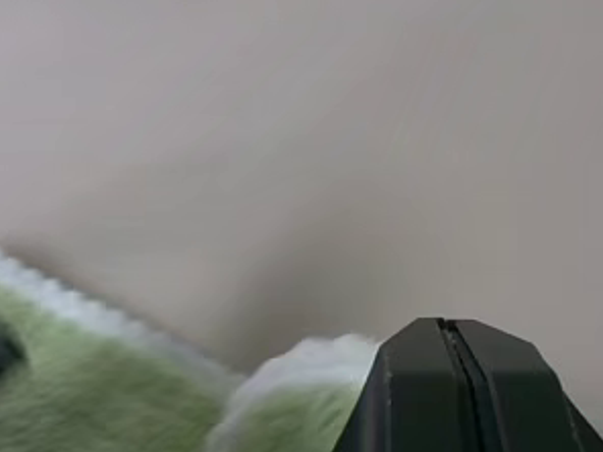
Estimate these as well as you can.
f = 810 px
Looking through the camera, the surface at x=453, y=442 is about 0.066 m away.
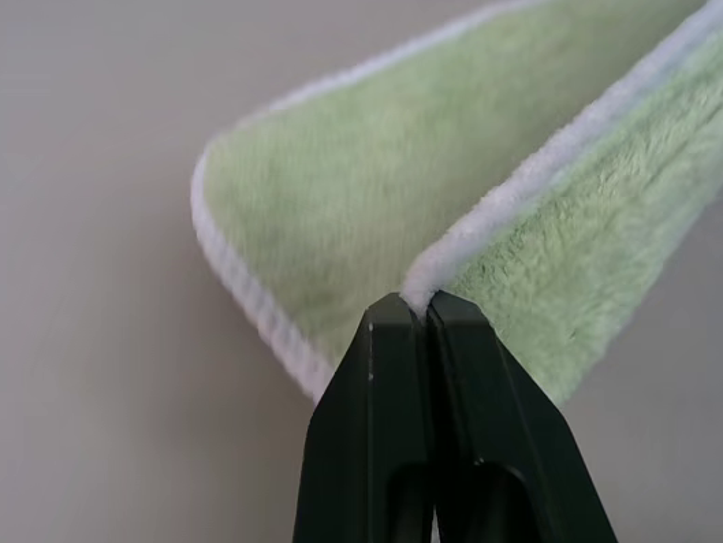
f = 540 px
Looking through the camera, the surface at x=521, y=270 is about 0.111 m away.
